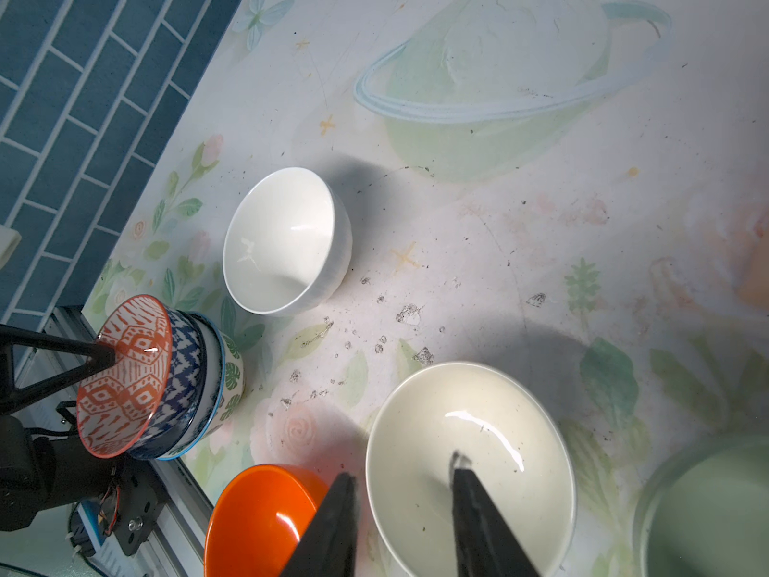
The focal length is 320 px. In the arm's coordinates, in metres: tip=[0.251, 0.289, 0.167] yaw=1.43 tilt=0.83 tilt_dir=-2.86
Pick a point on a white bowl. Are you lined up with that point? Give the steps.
White bowl: at (287, 239)
Where the gripper would land if lowered straight down: (483, 433)
Gap right in the picture ≈ -0.171 m
Gap up in the picture ≈ 0.158 m
Picture right, in the arm's axes = (cos(yaw), sin(yaw)) = (cos(1.43), sin(1.43)) = (0.140, 0.990)
Picture up, in the arm's axes = (-sin(yaw), cos(yaw)) = (-0.990, 0.140)
Move = gap right · picture right + gap up · picture up = -0.171 · (0.140, 0.990) + 0.158 · (-0.990, 0.140) = (-0.180, -0.147) m
New position = tip + move = (0.251, 0.289) + (-0.180, -0.147) = (0.071, 0.142) m
Length of the move = √((-0.180)² + (-0.147)²) = 0.232 m
Lined up (within 0.02 m)? 0.232 ≥ 0.02, so no
